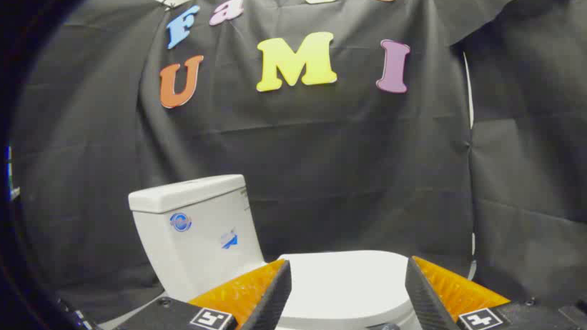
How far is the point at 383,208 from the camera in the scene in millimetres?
1052

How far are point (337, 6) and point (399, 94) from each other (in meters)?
0.681

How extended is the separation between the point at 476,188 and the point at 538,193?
328mm

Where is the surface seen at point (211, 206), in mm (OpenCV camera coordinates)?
(-209, 112, 542)

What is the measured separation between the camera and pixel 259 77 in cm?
107.5

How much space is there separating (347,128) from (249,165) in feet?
1.713

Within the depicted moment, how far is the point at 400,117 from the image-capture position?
0.971 meters

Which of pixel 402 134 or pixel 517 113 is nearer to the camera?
pixel 517 113

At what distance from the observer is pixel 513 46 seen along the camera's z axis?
1.273 feet

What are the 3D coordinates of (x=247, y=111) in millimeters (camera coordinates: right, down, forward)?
(-244, -301, 1114)

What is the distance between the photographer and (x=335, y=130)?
1044 mm

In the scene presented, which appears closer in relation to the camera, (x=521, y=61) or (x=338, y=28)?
(x=521, y=61)

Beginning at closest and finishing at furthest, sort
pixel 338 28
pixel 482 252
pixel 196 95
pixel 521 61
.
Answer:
pixel 521 61
pixel 482 252
pixel 338 28
pixel 196 95

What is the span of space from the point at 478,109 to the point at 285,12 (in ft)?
3.773

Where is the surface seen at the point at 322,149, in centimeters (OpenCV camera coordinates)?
(13.2, -8.3, 107.3)

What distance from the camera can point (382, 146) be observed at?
101.3cm

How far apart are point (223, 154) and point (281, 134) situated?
0.335 metres

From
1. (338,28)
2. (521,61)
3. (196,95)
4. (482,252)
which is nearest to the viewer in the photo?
(521,61)

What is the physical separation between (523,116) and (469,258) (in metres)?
0.850

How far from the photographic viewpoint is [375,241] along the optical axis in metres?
1.078

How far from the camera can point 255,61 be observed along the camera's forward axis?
3.511 feet

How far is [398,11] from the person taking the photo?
2.859 ft
